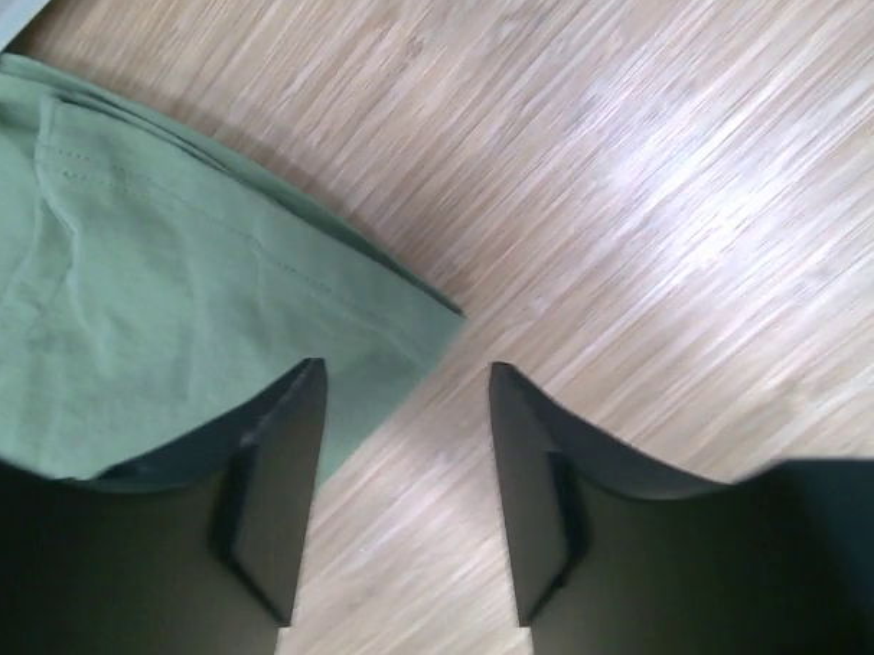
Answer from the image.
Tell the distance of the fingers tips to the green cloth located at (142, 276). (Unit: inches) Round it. 5 inches
